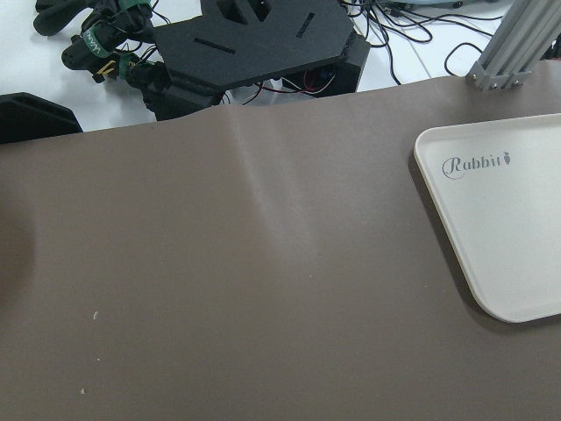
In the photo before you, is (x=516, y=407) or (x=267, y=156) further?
(x=267, y=156)

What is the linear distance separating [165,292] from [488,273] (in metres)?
0.304

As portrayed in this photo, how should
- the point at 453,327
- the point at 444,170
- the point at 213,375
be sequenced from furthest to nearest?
the point at 444,170, the point at 453,327, the point at 213,375

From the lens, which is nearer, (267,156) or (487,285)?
(487,285)

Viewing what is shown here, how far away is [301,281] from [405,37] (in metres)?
0.536

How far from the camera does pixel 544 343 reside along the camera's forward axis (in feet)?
1.196

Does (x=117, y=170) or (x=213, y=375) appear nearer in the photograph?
(x=213, y=375)

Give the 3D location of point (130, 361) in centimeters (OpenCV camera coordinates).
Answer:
(-12.3, 12.2, 33.3)

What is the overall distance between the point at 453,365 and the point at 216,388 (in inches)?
7.93

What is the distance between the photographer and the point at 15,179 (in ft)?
1.328

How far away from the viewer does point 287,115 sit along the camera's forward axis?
46.7 cm

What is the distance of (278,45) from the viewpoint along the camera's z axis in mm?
492

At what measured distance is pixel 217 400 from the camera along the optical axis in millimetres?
324

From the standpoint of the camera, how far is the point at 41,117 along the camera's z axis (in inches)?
16.46

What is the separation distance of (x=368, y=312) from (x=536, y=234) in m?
0.201

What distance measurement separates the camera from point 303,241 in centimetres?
39.5

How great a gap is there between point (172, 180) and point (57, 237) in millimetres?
118

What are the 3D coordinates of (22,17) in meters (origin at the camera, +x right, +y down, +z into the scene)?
(-0.424, -0.321, 0.663)

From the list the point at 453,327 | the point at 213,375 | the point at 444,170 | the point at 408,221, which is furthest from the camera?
the point at 444,170

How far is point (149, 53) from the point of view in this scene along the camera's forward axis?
54.9cm

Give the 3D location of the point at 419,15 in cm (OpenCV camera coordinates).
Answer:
(25.1, -35.8, 73.8)

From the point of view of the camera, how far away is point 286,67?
476 millimetres

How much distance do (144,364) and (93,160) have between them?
214 millimetres
